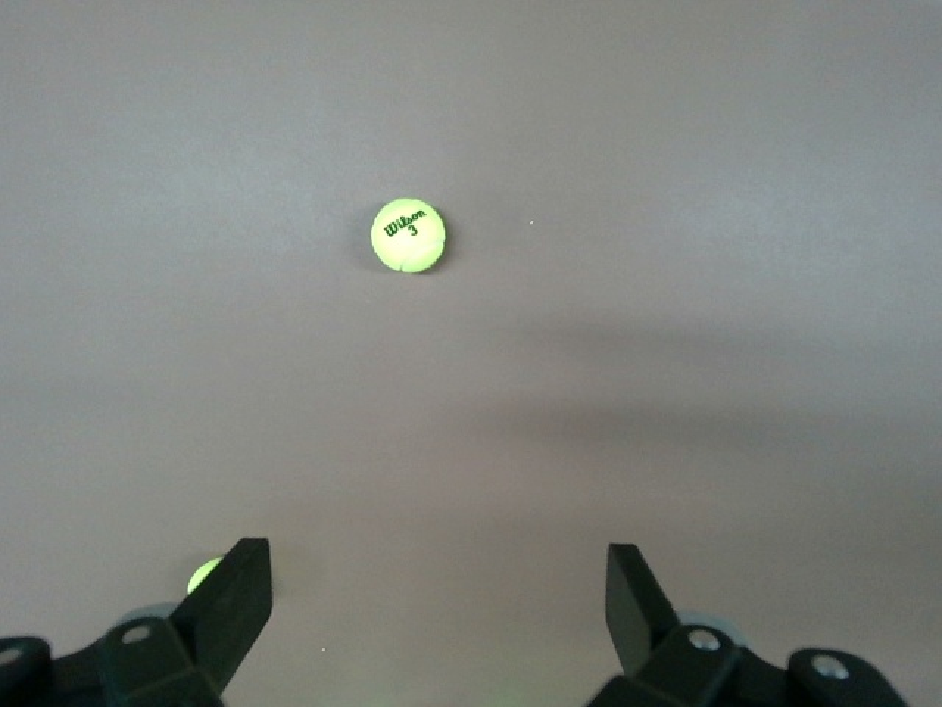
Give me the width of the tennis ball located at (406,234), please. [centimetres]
6.7 cm
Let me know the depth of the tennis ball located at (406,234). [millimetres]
513 mm
